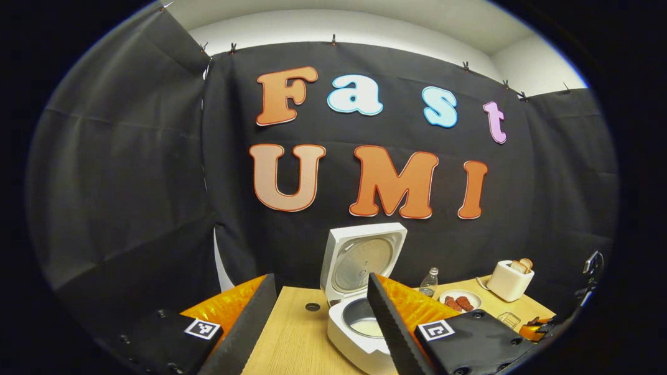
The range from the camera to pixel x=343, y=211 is 77.3 cm.
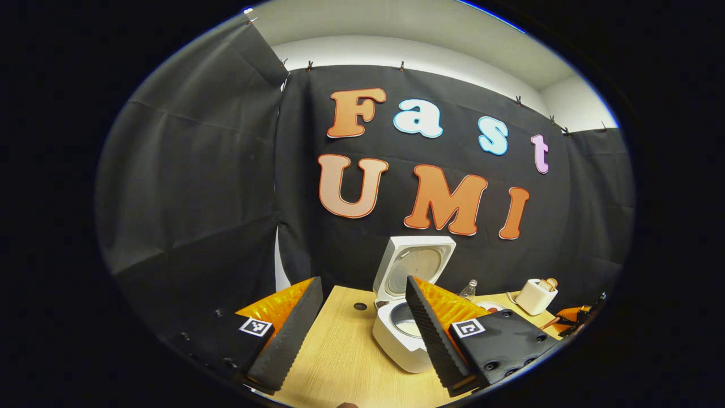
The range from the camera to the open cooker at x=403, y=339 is 30.3 cm.
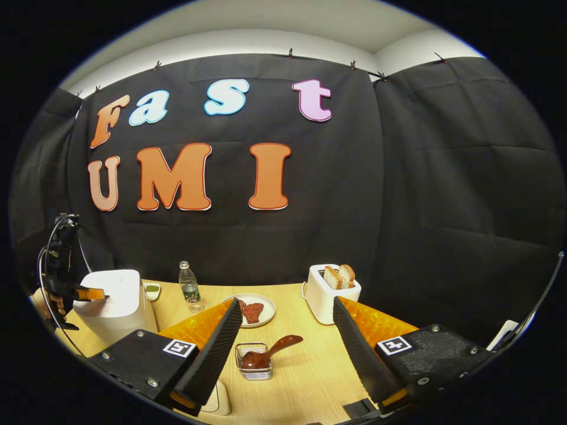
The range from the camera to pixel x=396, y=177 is 74.9 cm.
